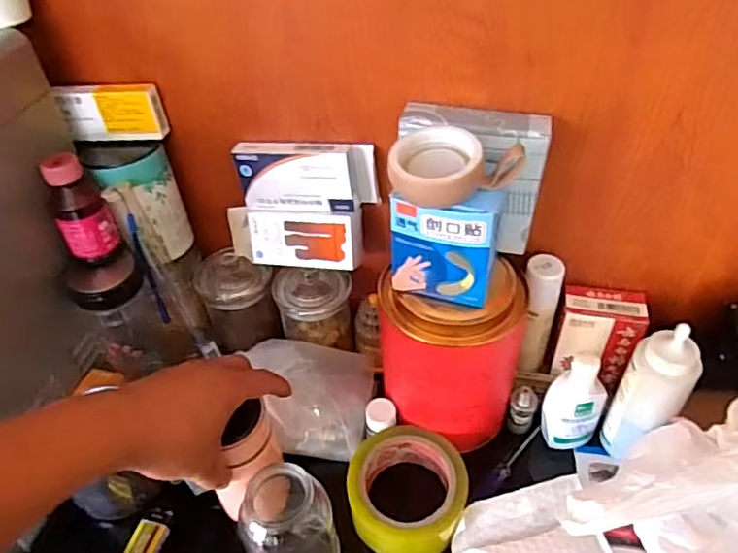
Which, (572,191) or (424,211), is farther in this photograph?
(572,191)

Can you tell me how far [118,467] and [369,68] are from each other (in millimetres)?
338

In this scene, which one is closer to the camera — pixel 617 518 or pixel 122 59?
pixel 617 518

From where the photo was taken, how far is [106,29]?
1.623 ft

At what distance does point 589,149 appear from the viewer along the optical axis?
46.4 centimetres

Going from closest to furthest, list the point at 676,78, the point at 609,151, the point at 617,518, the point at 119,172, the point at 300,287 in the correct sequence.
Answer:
the point at 617,518 < the point at 676,78 < the point at 609,151 < the point at 119,172 < the point at 300,287

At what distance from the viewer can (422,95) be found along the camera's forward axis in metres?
0.47

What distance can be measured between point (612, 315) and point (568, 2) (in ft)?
0.88

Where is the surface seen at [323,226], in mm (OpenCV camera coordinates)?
(-42, -46, 539)

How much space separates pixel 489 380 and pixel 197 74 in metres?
0.37

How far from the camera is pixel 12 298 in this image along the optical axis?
51.1cm

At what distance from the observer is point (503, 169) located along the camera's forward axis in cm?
39.9

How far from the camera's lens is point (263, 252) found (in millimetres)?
563

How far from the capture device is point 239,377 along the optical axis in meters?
0.45

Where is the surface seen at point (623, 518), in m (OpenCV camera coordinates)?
(0.164, 0.156, 0.374)

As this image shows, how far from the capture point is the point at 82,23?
49.6 centimetres

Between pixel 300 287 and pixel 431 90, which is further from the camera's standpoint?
pixel 300 287

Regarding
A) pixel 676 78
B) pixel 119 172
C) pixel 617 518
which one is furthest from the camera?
pixel 119 172

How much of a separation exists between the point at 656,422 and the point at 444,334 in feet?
0.66

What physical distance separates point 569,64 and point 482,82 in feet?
0.21

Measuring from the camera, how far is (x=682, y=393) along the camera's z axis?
0.48 meters

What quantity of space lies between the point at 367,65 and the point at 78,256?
0.30m

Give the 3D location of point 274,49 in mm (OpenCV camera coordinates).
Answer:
(-77, -184, 471)
